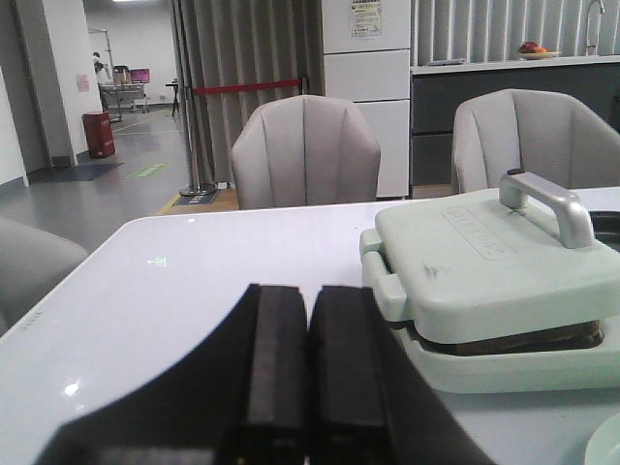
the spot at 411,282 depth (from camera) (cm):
39
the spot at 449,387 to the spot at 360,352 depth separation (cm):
27
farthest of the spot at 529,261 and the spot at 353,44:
spot at 353,44
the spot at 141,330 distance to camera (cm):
53
